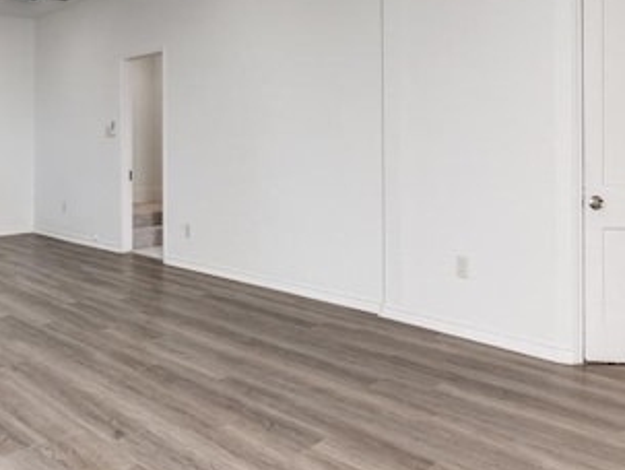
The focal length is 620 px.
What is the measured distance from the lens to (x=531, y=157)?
147 inches

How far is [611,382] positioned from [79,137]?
6075 millimetres

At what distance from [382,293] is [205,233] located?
1.99 meters

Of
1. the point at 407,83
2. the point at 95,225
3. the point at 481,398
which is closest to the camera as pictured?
the point at 481,398

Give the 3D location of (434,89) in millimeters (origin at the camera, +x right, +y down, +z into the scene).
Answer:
(800, -984, 4076)

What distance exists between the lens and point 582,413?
10.3 feet

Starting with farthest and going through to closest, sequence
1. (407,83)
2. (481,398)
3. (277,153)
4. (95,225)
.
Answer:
(95,225), (277,153), (407,83), (481,398)

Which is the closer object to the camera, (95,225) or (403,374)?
(403,374)

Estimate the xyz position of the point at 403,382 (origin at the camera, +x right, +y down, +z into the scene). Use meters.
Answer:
(0.46, 0.74, 3.43)

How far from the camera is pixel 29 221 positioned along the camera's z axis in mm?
8176

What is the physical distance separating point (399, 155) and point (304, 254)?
48.5 inches

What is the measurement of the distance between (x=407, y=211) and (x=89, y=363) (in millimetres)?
2260

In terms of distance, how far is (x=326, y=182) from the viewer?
482 cm

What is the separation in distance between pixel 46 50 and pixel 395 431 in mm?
6947

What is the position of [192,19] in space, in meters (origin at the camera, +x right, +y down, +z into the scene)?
(-1.16, -2.09, 5.64)

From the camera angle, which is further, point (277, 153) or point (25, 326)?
point (277, 153)

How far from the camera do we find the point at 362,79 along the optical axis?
4.49 m

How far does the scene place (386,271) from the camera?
4.56m

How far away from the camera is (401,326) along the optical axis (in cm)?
438

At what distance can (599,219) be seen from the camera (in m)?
3.72

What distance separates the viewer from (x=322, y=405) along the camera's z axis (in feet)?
10.3

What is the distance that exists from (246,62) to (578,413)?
3606mm

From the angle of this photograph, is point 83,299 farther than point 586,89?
Yes
